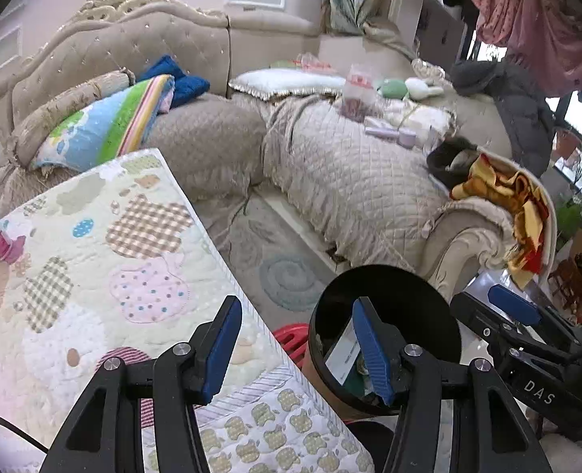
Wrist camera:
Camera distance of pixel (273, 161)? Report lengths in meters. Leave out the unit.

1.125

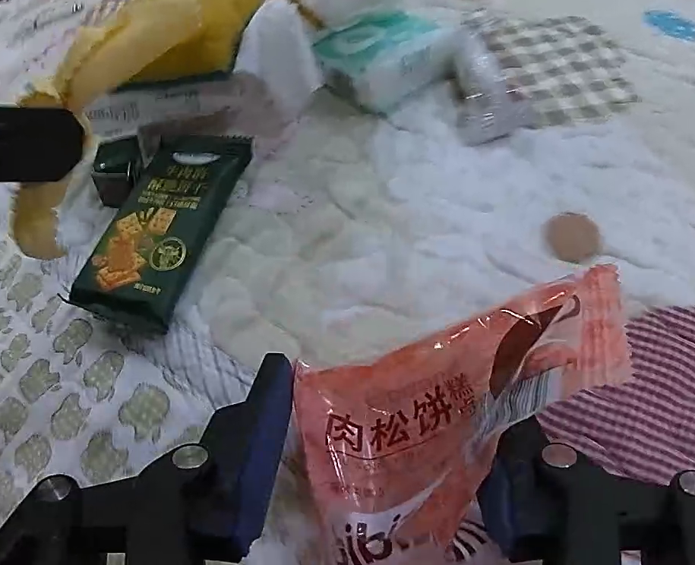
Camera distance of pixel (607, 276)? Report lengths in meters. Leave out the unit.

0.094

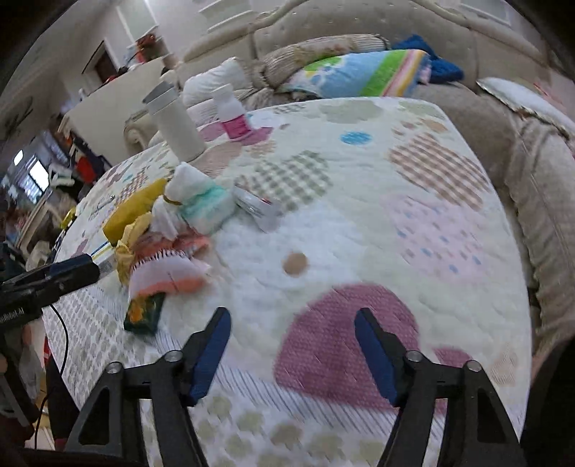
Camera distance of pixel (146, 318)? Report lengths in meters. Leave out the unit.

0.172

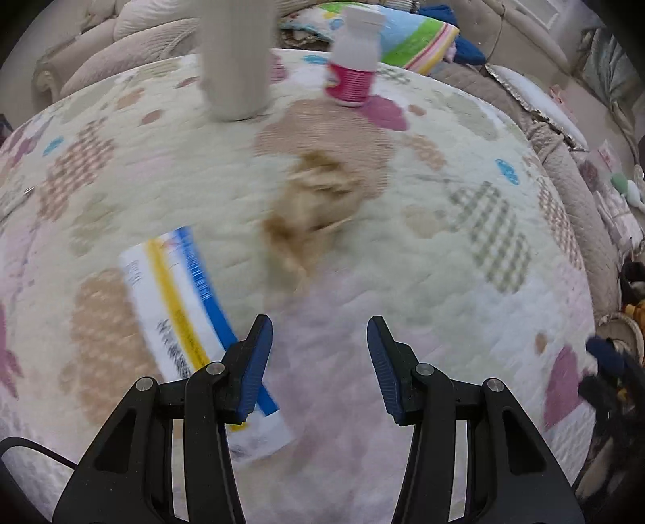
Camera distance of pixel (306, 128)? Report lengths in meters. Leave out the unit.

0.191

